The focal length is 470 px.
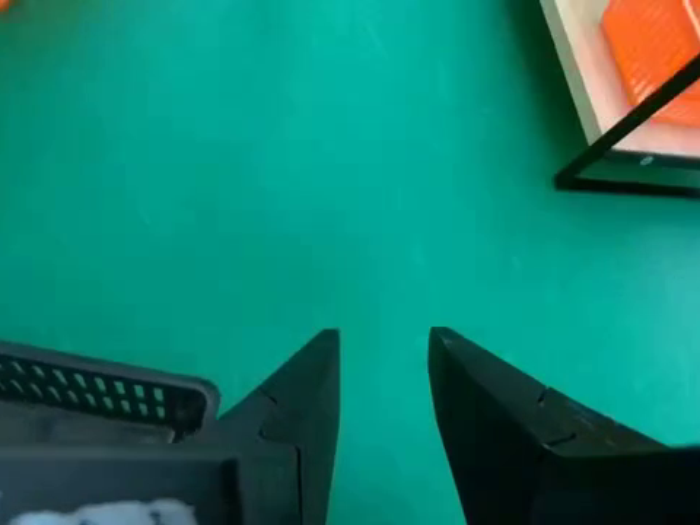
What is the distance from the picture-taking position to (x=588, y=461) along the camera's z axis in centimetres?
5.1

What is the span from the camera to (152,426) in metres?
0.200

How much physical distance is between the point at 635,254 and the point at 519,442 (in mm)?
305

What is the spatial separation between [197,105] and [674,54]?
26.6cm

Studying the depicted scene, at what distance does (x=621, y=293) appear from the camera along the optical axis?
303 mm

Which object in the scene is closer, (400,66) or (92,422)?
(92,422)

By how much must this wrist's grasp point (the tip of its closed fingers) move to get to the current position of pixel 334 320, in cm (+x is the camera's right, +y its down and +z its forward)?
(-1.6, 1.0, 13.6)

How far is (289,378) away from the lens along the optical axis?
0.077 metres

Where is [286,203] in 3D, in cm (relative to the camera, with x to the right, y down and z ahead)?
(-3.5, -3.3, 26.4)

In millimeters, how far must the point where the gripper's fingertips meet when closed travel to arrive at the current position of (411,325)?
149

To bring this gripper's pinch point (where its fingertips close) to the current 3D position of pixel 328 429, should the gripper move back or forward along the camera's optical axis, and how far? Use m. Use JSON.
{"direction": "back", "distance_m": 0.030}

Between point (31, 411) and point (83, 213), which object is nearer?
point (31, 411)

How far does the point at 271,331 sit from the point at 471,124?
0.198 m

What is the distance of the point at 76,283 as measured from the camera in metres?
0.219

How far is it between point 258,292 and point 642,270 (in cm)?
24.9

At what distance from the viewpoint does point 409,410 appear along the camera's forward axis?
0.237 metres

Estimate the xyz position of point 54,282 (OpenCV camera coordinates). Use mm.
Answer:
(-138, 9, 217)

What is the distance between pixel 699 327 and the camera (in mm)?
308

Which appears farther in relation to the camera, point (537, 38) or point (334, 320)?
point (537, 38)

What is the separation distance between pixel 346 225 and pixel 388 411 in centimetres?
10.3

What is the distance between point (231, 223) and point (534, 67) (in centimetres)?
26.6

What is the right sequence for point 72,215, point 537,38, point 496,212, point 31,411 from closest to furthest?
1. point 31,411
2. point 72,215
3. point 496,212
4. point 537,38

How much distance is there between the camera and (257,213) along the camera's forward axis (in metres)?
0.257

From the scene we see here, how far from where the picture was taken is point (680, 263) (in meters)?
0.326

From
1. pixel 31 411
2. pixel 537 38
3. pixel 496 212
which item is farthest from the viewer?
pixel 537 38

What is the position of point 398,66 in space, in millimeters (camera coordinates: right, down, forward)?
(33, -135, 328)

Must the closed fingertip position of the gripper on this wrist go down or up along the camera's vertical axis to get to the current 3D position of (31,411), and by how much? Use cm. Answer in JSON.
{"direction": "down", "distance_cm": 4.2}
